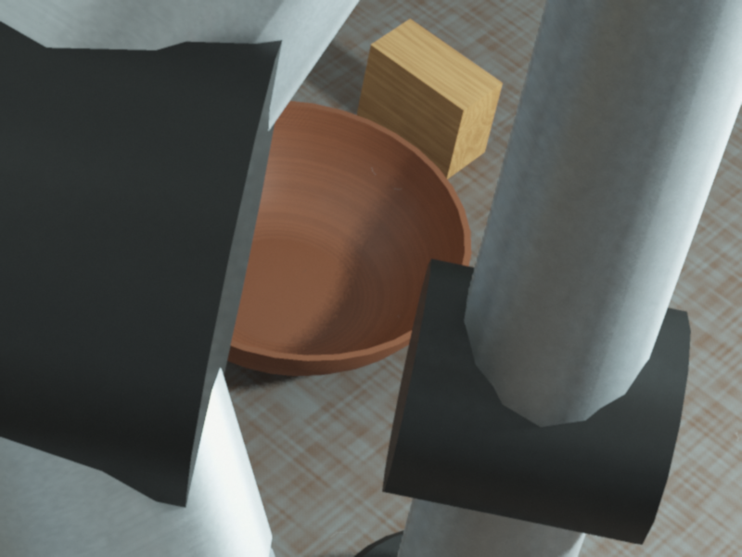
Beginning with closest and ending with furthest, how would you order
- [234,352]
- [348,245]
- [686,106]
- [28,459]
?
[28,459], [686,106], [234,352], [348,245]

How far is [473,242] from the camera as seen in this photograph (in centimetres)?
111.0

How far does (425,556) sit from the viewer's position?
0.853 m

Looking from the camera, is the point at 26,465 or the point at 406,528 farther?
the point at 406,528

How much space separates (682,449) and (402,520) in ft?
0.441

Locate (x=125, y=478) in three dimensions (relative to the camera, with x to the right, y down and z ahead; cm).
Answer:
(-3.9, 3.2, 38.5)

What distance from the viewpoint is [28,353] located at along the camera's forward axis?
0.367 metres

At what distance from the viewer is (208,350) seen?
0.365 metres

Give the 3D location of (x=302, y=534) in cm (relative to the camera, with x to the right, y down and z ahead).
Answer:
(-2.8, 10.5, 98.2)

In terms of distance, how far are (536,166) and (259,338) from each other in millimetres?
353

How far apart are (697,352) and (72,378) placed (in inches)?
29.19

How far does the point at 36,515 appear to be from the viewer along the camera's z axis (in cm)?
38.4

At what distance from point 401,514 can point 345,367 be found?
0.065 m

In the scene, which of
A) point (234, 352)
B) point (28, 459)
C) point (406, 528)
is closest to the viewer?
point (28, 459)

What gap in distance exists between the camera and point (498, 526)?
0.819 meters

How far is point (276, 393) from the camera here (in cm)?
103.1

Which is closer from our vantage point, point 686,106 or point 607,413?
point 686,106

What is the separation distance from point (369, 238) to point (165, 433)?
0.716 m

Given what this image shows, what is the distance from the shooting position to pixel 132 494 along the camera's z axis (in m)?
0.388

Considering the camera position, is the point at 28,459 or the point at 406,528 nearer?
the point at 28,459

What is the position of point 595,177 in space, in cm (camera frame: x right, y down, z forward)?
(6.5, -2.9, 69.8)

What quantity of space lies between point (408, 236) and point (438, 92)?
0.075 m

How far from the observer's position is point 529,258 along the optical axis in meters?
0.733
